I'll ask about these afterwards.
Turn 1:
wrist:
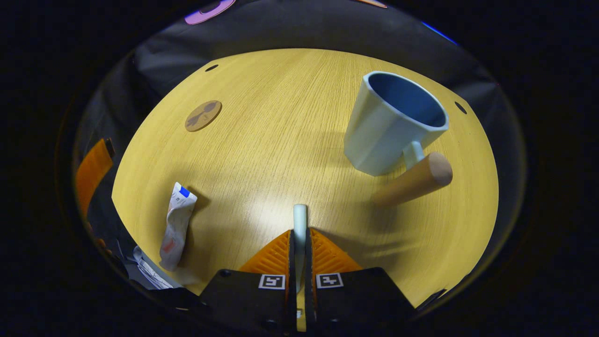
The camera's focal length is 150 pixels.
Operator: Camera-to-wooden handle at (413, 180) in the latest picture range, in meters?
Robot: 0.073 m.
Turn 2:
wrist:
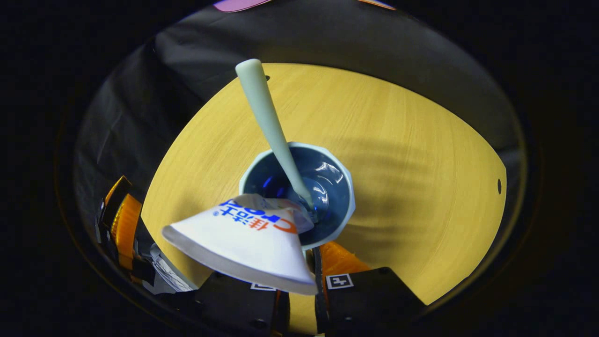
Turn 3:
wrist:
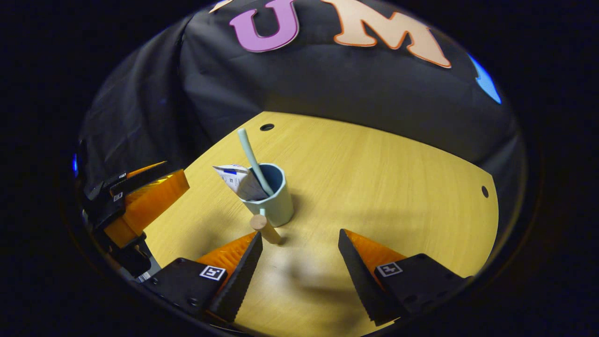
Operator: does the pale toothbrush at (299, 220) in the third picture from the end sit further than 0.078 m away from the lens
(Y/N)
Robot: Y.
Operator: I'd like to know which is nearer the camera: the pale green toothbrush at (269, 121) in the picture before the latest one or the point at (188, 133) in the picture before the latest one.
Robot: The pale green toothbrush at (269, 121) in the picture before the latest one.
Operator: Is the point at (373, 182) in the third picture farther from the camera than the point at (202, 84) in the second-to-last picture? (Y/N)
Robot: N.
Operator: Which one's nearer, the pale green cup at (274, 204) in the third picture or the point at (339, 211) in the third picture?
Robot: The pale green cup at (274, 204) in the third picture.
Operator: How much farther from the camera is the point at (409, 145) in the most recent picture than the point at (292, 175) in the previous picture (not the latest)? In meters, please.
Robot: 0.283 m.
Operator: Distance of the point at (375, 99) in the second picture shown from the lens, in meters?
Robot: 0.253 m.
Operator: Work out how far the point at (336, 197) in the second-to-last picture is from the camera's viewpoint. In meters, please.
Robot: 0.111 m.
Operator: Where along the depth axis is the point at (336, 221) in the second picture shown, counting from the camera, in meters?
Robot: 0.094 m.
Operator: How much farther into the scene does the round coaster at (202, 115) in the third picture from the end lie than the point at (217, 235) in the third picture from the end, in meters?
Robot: 0.076 m.
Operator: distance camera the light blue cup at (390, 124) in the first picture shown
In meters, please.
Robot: 0.084 m.
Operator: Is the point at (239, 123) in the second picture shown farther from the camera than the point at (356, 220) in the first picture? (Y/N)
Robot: Y.
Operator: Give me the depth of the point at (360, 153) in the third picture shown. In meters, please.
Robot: 0.383 m.
